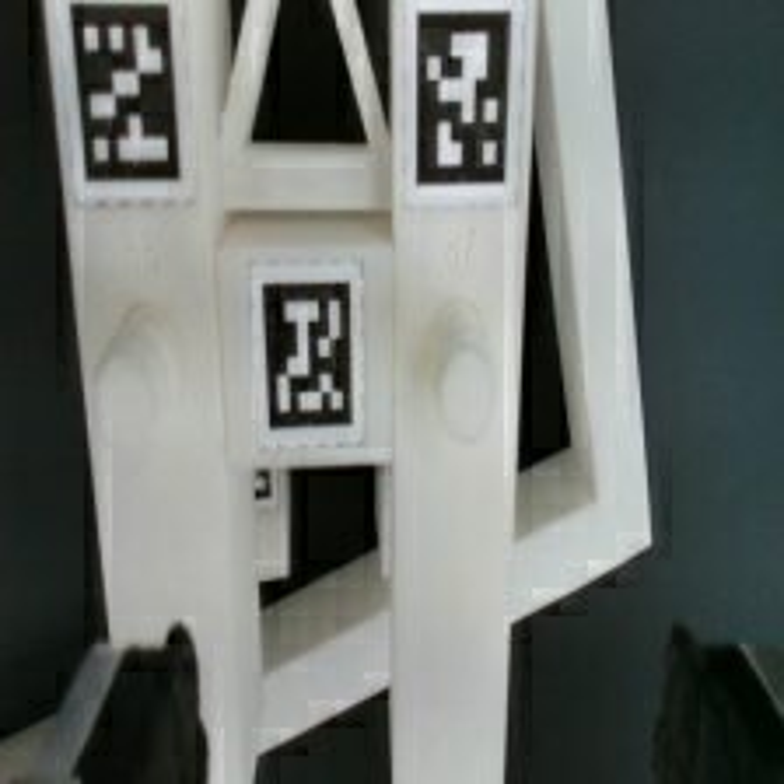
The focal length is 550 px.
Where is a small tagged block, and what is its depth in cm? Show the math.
Location: (309, 362)
Edge pixels: (257, 355), (362, 355)
Span in pixels = 362 - 257 = 105 px
Physical span: about 2.4 cm
Distance from the camera = focal length * physical span / span in pixels = 550 * 2.4 / 105 = 12.6 cm
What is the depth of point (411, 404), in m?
0.131
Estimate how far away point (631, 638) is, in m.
0.266
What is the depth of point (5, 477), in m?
0.235
